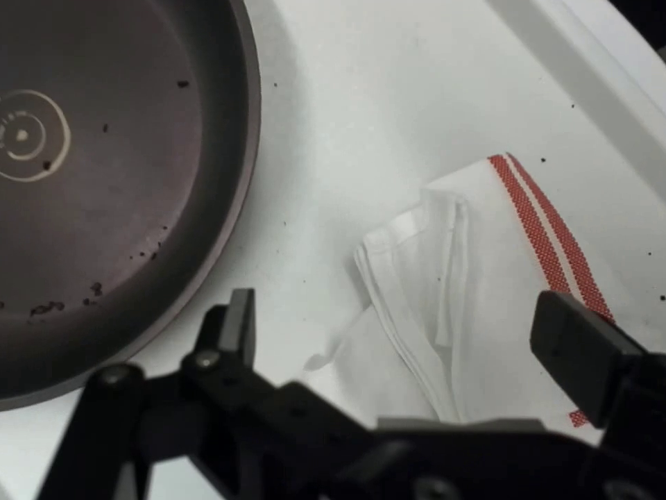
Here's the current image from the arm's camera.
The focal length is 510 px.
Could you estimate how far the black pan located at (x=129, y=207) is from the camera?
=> Roughly 0.303 metres.
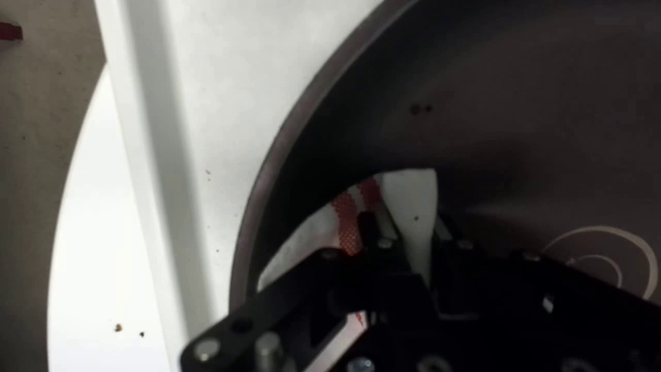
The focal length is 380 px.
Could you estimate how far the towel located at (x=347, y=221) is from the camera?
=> Roughly 0.163 metres.
